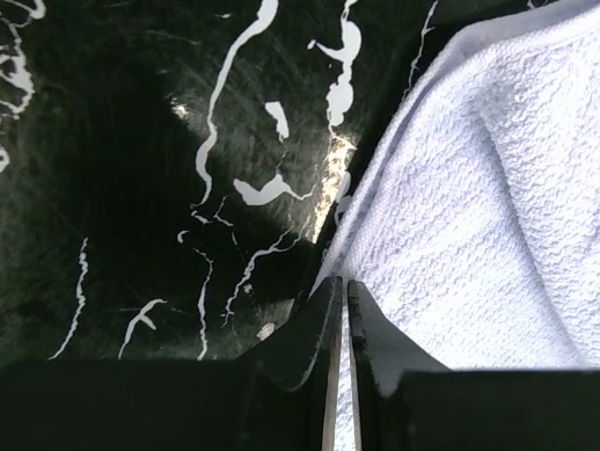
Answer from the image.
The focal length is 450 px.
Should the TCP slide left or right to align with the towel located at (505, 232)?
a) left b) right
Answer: b
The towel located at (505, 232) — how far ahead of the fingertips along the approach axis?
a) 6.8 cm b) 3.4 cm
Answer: b
